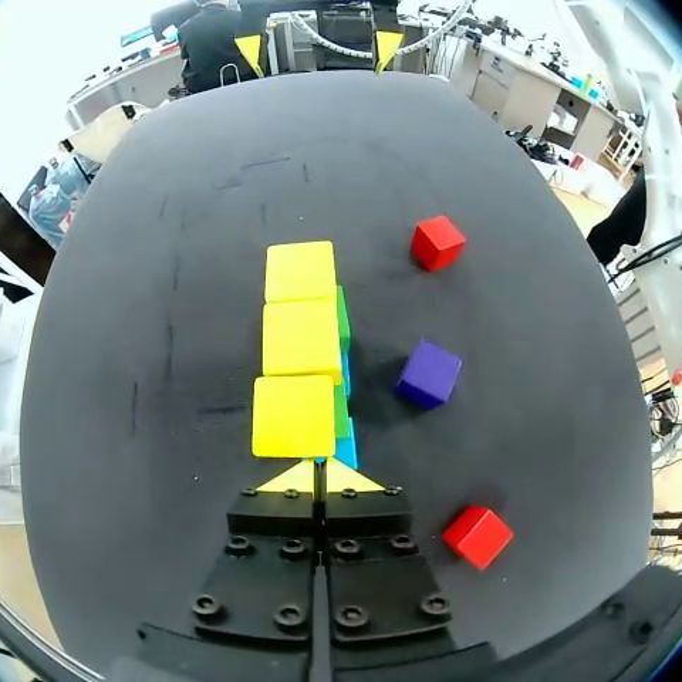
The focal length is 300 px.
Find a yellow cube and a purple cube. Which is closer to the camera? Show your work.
Yellow cube: pixel (291, 405), depth ≈ 10.7 cm
Purple cube: pixel (426, 382), depth ≈ 16.8 cm
Depths: 10.7 < 16.8
Closer to the camera: yellow cube
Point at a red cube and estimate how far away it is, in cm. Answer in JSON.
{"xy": [478, 536], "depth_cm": 13.3}
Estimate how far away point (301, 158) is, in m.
0.29
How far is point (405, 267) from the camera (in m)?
0.23
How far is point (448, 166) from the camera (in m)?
0.28
